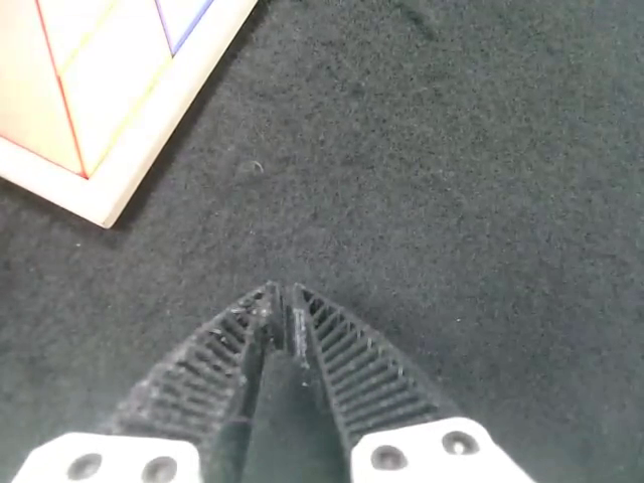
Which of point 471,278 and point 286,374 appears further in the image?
point 471,278

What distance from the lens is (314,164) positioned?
0.542 ft

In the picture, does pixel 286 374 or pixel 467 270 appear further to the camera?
pixel 467 270

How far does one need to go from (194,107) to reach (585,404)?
0.176 m

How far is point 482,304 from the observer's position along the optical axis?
16.6cm

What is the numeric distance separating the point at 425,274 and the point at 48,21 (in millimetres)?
153

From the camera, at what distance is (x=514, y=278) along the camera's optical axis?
0.562ft

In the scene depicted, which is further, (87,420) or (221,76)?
(221,76)

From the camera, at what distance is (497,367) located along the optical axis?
0.162 meters

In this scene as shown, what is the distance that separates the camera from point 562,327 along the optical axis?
17.1 cm

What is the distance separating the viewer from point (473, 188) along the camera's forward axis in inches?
6.92

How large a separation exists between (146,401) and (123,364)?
0.055 m

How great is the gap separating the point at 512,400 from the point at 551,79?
5.19 inches

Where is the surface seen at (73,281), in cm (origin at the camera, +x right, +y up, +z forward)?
(-7.4, -1.5, 14.0)

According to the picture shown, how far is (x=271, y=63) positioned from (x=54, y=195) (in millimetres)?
87

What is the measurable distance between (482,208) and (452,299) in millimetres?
38

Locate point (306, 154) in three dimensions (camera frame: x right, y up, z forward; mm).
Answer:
(-4, 28, 165)

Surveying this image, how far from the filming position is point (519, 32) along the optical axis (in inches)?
7.73

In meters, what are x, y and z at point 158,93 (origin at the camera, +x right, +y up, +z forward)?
(-0.053, 0.047, 0.154)

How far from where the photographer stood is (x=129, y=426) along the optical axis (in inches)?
3.29

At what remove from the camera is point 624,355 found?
0.568ft
